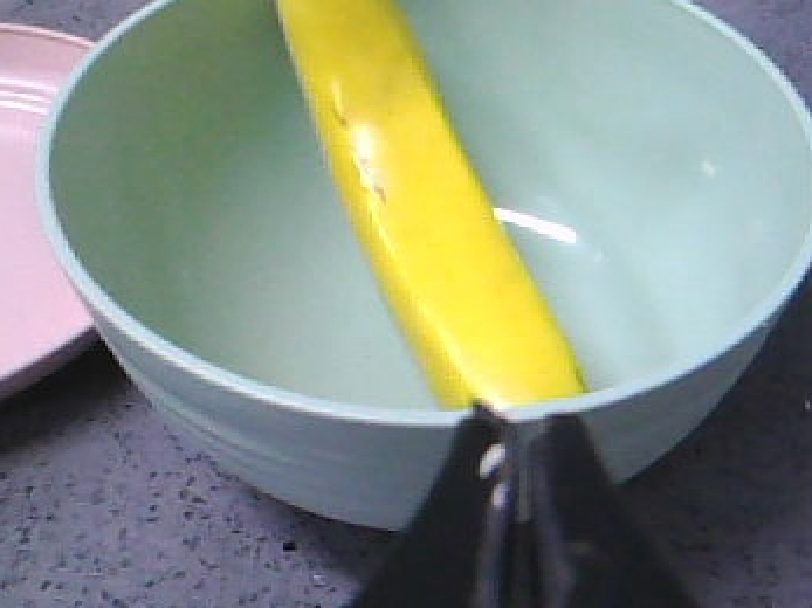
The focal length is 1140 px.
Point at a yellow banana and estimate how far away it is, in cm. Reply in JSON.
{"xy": [469, 309], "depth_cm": 29.4}
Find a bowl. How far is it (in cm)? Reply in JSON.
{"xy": [647, 153], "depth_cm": 36.7}
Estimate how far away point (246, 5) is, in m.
0.34
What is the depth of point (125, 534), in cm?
30.2
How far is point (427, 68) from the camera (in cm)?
35.0
